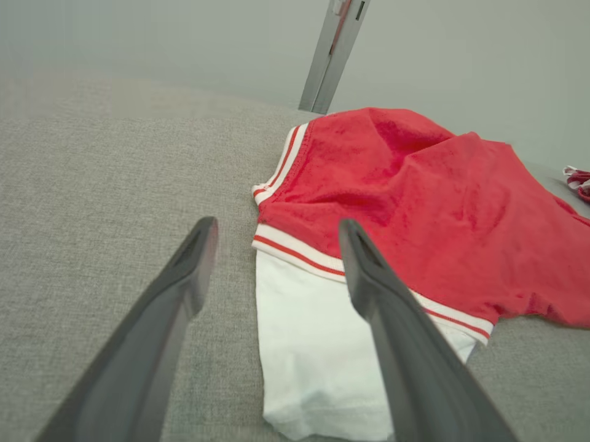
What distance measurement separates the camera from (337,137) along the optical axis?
0.256 m

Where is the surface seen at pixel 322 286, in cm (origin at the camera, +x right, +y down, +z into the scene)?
(1.8, 4.1, 19.4)

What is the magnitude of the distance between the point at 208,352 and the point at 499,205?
0.299 meters

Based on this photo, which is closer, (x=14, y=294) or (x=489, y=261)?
(x=14, y=294)

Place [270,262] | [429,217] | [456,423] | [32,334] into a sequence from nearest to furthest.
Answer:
[456,423] → [32,334] → [270,262] → [429,217]

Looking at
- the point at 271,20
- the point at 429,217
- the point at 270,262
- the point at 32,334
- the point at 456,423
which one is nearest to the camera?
the point at 456,423

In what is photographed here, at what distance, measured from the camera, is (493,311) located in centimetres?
20.4

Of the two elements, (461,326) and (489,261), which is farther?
(489,261)

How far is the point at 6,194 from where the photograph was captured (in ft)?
0.571

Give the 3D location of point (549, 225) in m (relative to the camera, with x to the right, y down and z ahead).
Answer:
(0.258, 0.004, 0.316)

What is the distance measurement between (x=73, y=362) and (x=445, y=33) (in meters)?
0.829

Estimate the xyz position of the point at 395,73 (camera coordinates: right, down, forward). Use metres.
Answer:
(0.234, -0.346, 0.697)

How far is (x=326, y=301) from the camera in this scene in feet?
0.613

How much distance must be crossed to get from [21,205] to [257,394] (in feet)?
0.601

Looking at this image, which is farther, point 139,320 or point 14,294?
point 14,294

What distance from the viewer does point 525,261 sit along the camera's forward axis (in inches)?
10.09

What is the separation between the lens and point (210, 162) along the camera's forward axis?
0.831 ft

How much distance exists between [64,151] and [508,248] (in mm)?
362

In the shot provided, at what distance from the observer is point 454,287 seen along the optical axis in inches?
8.20

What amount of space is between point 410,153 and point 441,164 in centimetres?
3.1

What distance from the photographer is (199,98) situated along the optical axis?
34.9 cm

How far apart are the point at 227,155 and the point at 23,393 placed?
0.692ft

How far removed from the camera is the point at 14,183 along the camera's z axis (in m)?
0.182
